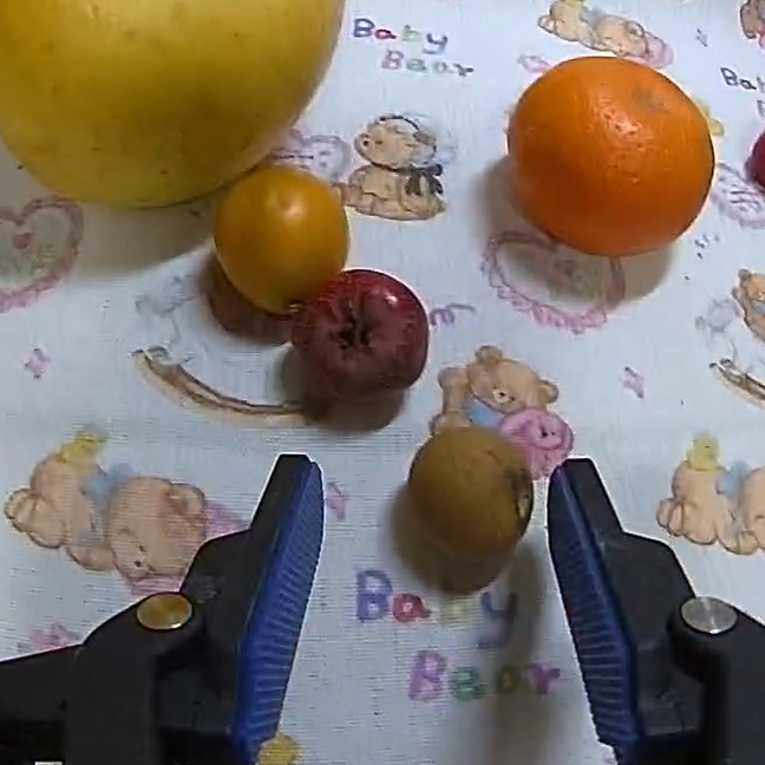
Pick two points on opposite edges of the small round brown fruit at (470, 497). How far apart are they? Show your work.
Real span ≈ 2.4 cm
Edges: (470, 427), (470, 561)
Span in the image = 561 − 427 = 134 px
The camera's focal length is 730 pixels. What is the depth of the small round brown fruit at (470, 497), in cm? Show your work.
Depth = focal length × real span ÷ span in the image = 730 × 2.4 ÷ 134 = 13.1 cm
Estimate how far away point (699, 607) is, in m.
0.075
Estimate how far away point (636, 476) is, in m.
0.147
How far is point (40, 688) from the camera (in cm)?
6.2
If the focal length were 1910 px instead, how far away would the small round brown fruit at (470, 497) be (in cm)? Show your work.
Depth = focal length × real span ÷ span in the image = 1910 × 2.4 ÷ 134 = 34.2 cm
